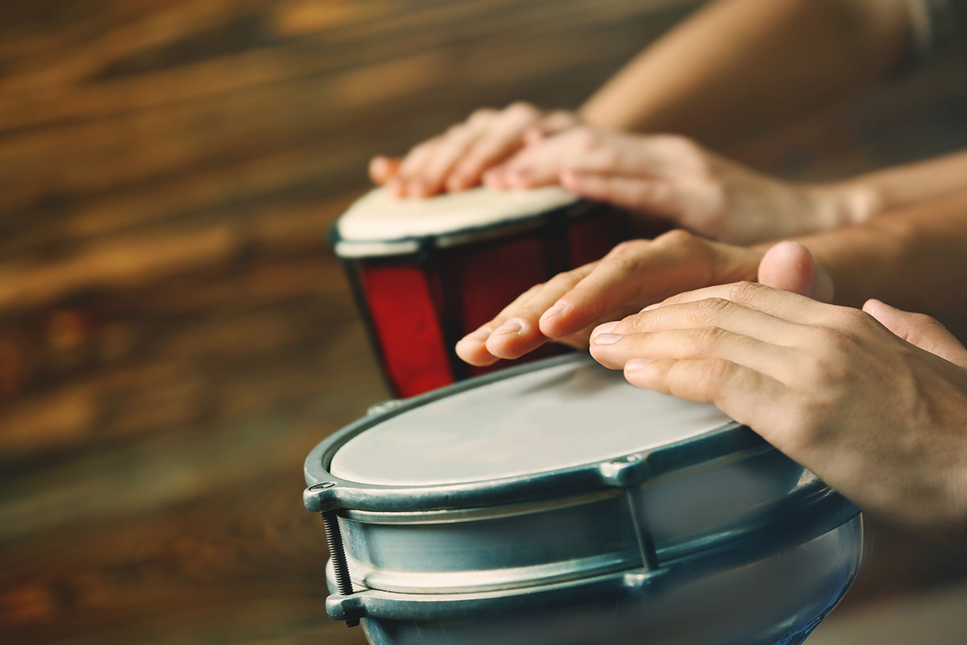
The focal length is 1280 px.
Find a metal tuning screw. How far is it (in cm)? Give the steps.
Position in the image: (338, 558)
Opposite edges: (328, 512), (353, 626)
Apparent size = √((353 − 328)² + (626 − 512)²) = 117 px
Actual size ≈ 5.7 cm
Distance = focal length × actual size / apparent size = 1280 × 5.7 / 117 = 62.4 cm
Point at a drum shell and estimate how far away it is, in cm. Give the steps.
Position in the image: (564, 530)
Opposite edges: (351, 568), (796, 484)
Apparent size = √((796 − 351)² + (568 − 484)²) = 453 px
Actual size ≈ 20.4 cm
Distance = focal length × actual size / apparent size = 1280 × 20.4 / 453 = 57.6 cm
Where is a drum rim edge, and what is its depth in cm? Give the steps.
Position in the image: (512, 485)
Opposite edges: (306, 478), (821, 481)
Apparent size = √((821 − 306)² + (481 − 478)²) = 515 px
Actual size ≈ 22.9 cm
Distance = focal length × actual size / apparent size = 1280 × 22.9 / 515 = 56.9 cm
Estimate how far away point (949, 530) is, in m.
0.584
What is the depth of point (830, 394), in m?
0.560
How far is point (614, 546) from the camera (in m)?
0.575
